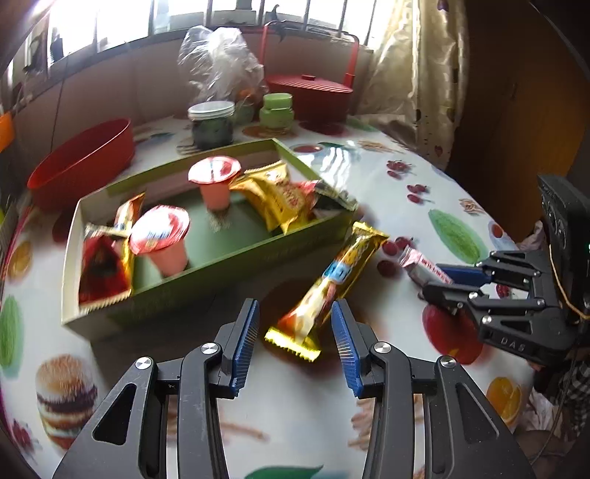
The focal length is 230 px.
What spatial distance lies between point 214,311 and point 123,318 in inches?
2.65

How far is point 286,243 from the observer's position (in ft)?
0.518

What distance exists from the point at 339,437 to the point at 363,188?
0.847ft

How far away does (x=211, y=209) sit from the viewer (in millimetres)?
208

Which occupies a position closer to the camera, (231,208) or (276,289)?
(276,289)

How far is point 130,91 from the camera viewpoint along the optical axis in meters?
0.319

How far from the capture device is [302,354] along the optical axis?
0.416ft

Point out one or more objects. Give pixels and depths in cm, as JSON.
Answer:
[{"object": "white lid", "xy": [212, 109], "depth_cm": 26.2}, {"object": "green box", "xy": [235, 255], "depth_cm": 13.7}, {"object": "plastic bag", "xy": [220, 62], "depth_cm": 27.9}, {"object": "long gold wafer bar", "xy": [331, 283], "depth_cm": 14.8}, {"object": "red handled basket", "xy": [310, 93], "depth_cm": 36.6}, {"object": "green jar", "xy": [276, 108], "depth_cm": 32.4}]

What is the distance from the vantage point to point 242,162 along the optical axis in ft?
0.825

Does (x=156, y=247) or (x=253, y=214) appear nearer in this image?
(x=156, y=247)

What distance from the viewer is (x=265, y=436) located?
10.0cm

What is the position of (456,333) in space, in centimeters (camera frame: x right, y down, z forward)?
(14.5, 7.6, 15.3)

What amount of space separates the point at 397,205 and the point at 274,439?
0.267 metres

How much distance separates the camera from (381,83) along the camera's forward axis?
59.7cm

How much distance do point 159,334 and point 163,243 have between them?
6.4cm

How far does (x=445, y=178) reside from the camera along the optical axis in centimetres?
33.4

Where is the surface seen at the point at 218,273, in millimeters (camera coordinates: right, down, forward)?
(-48, 16, 140)

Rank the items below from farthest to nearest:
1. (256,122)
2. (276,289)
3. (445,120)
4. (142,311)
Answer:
(445,120) → (256,122) → (276,289) → (142,311)
